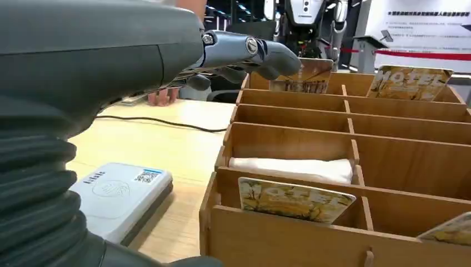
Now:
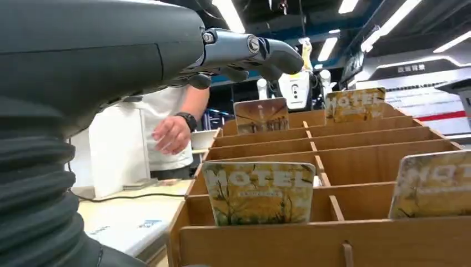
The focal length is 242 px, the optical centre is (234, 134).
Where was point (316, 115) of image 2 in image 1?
[357, 79]
